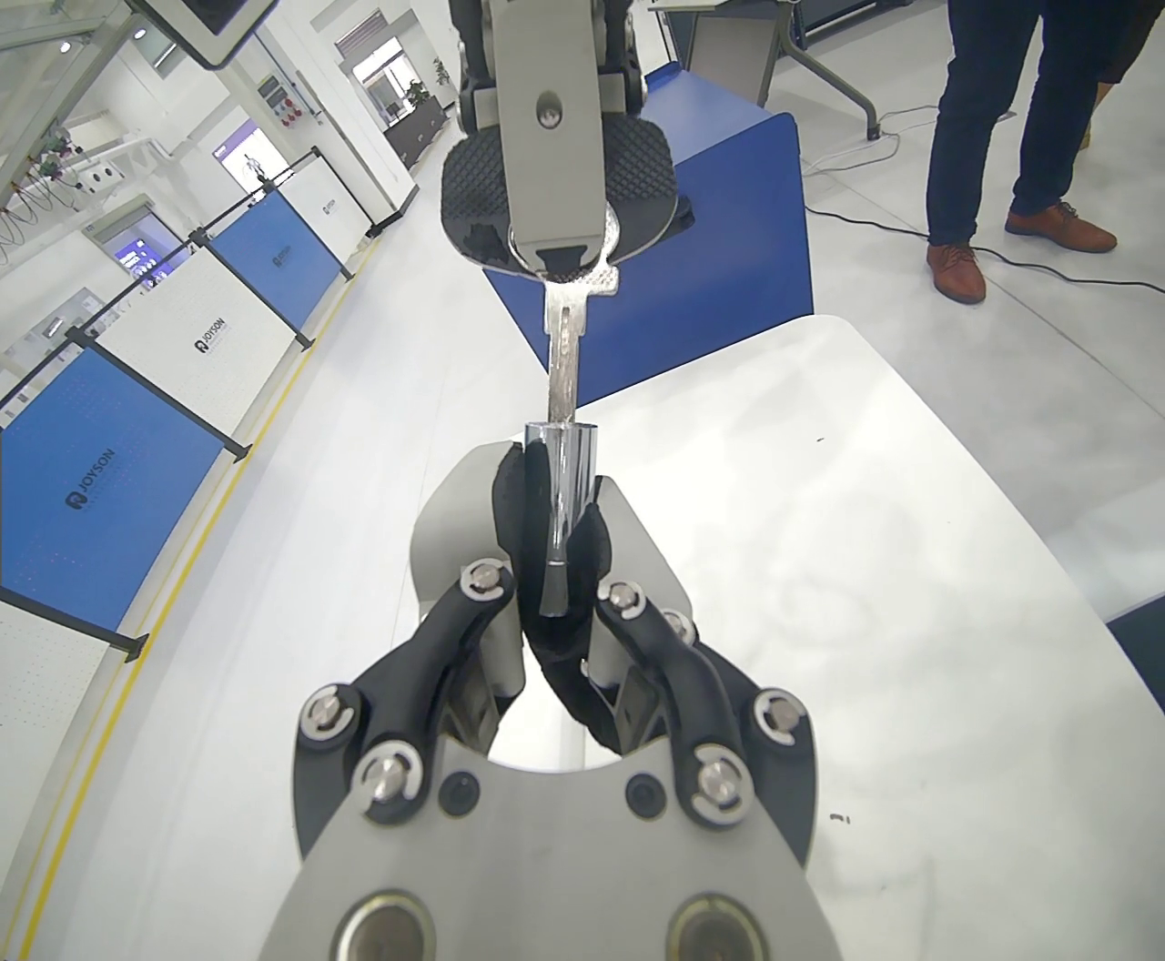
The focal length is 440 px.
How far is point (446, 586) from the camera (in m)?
0.084
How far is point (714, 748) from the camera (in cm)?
6.2
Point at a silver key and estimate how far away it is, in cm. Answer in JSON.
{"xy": [564, 318], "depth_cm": 11.2}
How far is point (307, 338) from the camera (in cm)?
405.0
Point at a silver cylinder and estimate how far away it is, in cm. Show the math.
Position in the image: (568, 441)
Opposite edges: (561, 423), (561, 615)
Size in pixels = 615 - 423 = 192 px
Physical size: about 4.6 cm
Depth = focal length * physical size / size in pixels = 440 * 4.6 / 192 = 10.5 cm
